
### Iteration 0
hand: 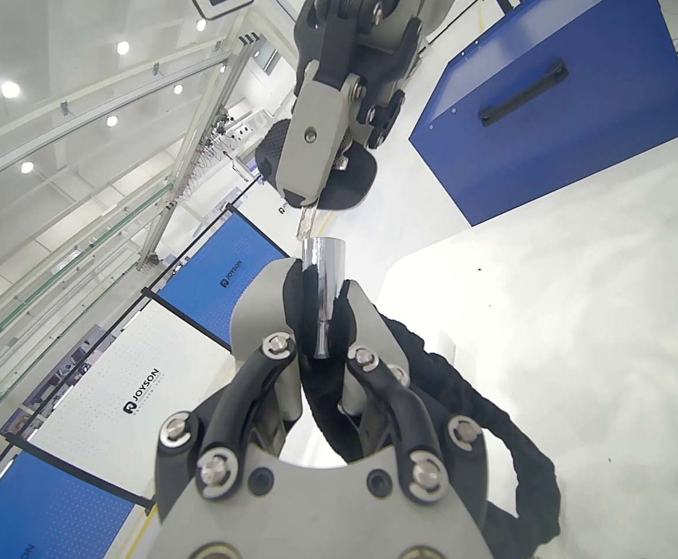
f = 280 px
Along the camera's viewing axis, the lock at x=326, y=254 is twelve centimetres out.
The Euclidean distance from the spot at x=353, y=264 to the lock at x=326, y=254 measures two hundred forty-one centimetres.
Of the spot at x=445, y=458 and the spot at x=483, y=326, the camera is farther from the spot at x=483, y=326.
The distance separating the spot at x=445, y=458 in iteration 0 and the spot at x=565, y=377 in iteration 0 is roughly thirty-two centimetres.

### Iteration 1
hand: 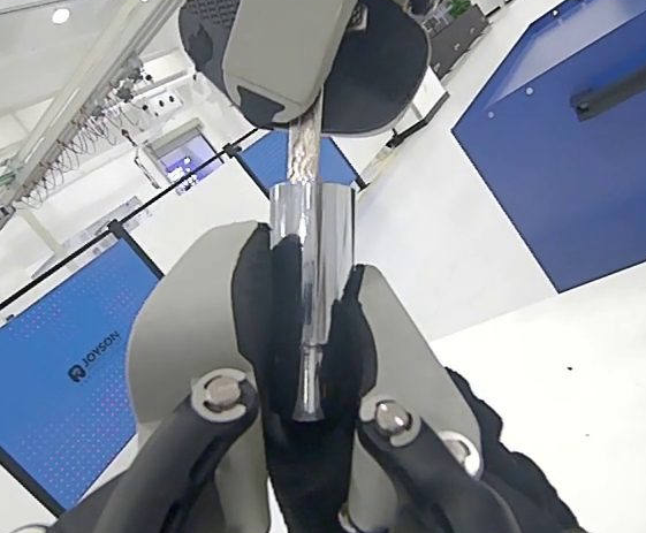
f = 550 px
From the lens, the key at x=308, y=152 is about thirteen centimetres away.
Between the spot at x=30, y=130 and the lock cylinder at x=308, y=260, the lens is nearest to the lock cylinder at x=308, y=260.

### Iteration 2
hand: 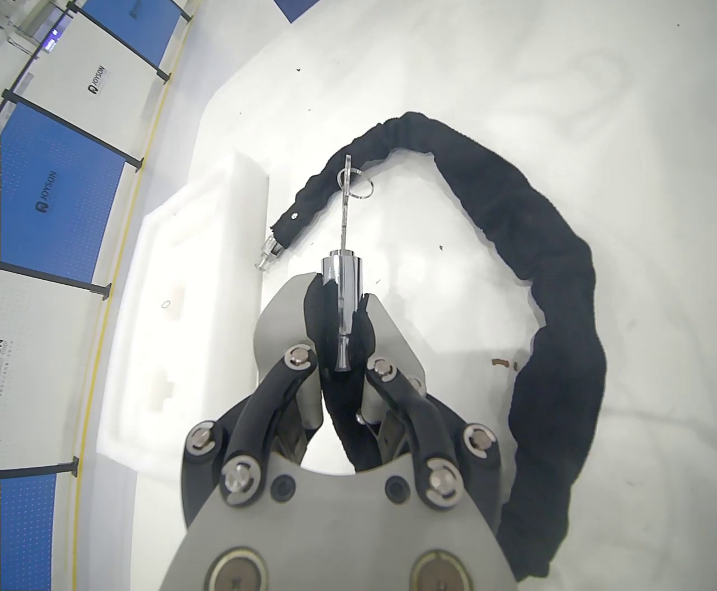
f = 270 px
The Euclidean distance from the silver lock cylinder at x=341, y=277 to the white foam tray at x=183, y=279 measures twenty-five centimetres.
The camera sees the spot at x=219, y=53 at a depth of two hundred thirty-nine centimetres.
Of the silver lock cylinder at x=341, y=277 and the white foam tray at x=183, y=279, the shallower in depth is the silver lock cylinder.
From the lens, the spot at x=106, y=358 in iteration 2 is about two hundred three centimetres away.
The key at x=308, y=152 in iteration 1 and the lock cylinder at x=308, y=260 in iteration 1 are three centimetres apart.
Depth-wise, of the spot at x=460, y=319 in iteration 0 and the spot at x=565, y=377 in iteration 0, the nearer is the spot at x=565, y=377 in iteration 0.
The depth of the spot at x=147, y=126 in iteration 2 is two hundred ninety-nine centimetres.
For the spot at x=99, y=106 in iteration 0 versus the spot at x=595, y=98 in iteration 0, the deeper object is the spot at x=99, y=106 in iteration 0.
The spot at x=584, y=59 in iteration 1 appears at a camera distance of fifty-eight centimetres.
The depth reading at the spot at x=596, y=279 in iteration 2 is twelve centimetres.
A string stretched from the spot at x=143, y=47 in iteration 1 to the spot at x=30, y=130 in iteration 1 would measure one hundred sixty-six centimetres.
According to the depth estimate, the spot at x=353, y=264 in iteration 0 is two hundred fifty-two centimetres from the camera.
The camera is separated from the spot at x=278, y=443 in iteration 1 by eleven centimetres.
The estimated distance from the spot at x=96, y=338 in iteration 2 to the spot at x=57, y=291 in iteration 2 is fifty centimetres.
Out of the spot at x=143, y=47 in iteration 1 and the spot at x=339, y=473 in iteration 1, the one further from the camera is the spot at x=143, y=47 in iteration 1.
